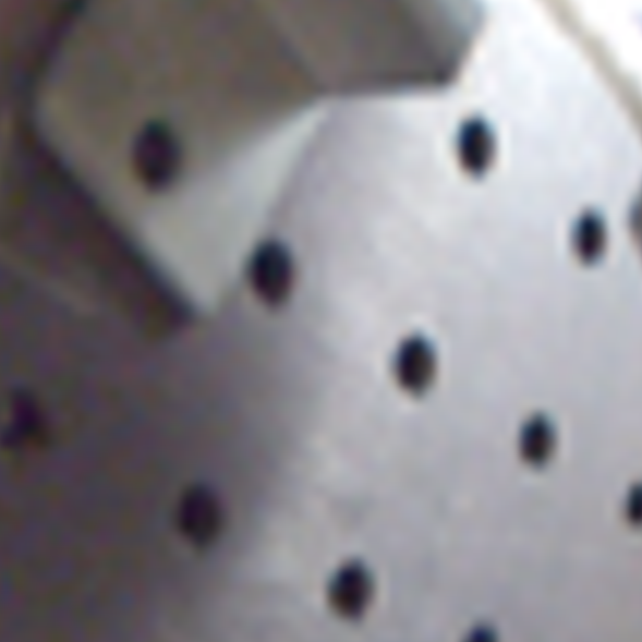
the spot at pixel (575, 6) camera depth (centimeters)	12.9
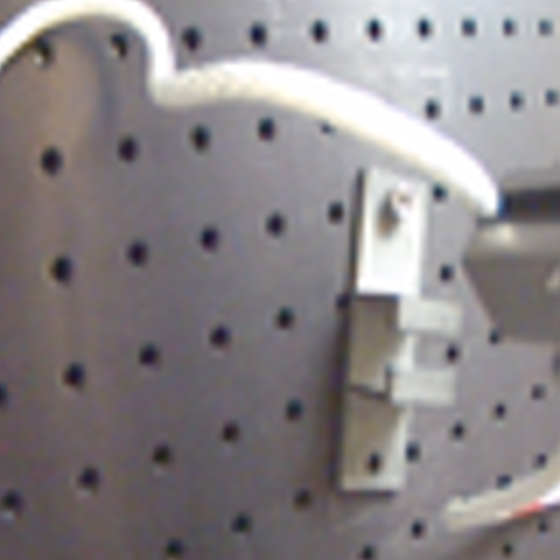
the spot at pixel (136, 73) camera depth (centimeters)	22.3
